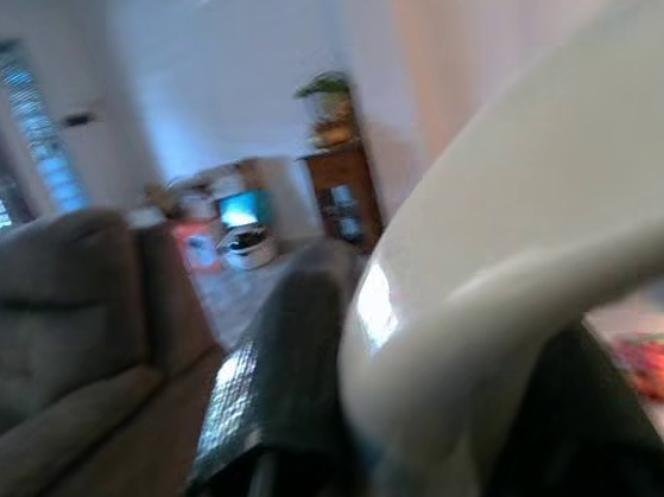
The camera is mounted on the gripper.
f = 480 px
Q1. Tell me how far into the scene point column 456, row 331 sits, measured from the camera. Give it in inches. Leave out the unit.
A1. 2.4

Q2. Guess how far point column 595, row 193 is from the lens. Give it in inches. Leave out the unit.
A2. 2.1

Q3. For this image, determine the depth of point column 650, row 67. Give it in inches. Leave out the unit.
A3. 2.2

